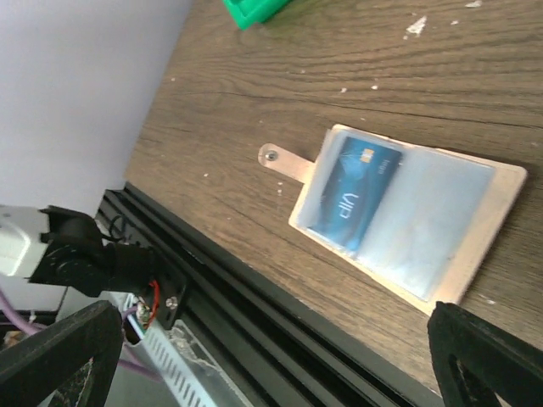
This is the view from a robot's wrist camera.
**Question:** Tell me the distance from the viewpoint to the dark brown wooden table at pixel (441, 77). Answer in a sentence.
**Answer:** From the viewpoint of this photo, the dark brown wooden table at pixel (441, 77) is 10.0 in away.

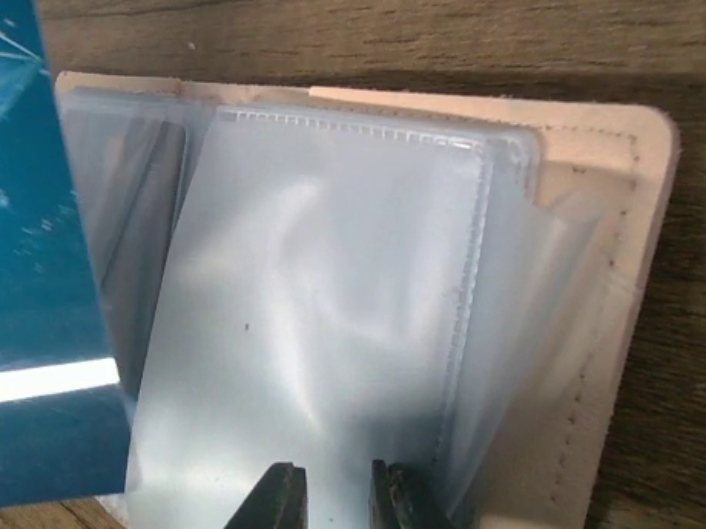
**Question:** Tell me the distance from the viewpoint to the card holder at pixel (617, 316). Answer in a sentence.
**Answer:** From the viewpoint of this photo, the card holder at pixel (617, 316) is 3.0 in away.

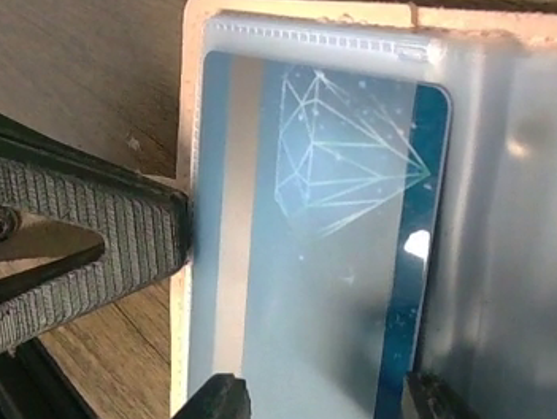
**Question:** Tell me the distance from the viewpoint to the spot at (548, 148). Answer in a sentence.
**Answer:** From the viewpoint of this photo, the spot at (548, 148) is 3.1 in away.

